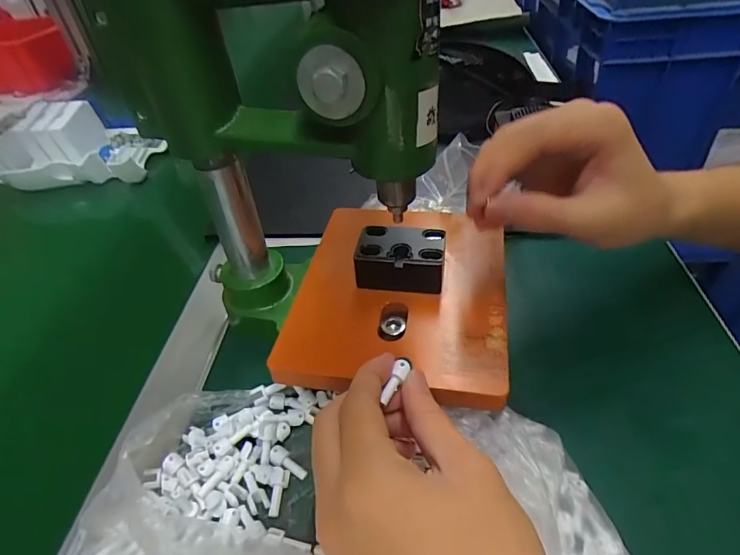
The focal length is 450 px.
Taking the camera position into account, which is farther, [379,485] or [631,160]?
[631,160]

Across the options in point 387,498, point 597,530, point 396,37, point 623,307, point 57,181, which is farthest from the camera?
point 57,181

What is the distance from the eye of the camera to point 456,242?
36.3cm

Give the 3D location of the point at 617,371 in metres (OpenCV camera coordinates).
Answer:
(0.190, 0.072, 0.344)

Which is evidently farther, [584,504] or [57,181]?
[57,181]

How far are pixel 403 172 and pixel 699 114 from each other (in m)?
0.516

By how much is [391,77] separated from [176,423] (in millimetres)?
218

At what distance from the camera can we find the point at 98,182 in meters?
0.521

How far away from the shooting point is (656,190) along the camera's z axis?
0.781 ft

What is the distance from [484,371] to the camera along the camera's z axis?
0.778 ft

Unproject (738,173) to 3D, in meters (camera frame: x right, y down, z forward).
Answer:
(0.257, -0.073, 0.313)

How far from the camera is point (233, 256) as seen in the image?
0.970ft

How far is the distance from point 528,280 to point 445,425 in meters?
0.206

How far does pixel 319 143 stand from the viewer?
220mm

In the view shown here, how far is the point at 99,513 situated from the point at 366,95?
0.233 meters

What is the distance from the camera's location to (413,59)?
183 mm

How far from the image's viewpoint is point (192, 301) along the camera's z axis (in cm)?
33.9

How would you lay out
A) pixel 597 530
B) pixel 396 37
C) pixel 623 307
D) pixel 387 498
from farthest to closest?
pixel 623 307 > pixel 597 530 > pixel 396 37 > pixel 387 498

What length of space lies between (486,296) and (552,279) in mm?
87

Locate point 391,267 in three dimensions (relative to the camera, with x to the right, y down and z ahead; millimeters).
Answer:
(13, -6, 274)

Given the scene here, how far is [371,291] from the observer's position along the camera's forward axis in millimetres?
290

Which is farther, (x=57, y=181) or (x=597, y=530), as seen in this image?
(x=57, y=181)

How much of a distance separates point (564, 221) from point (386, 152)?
0.100m
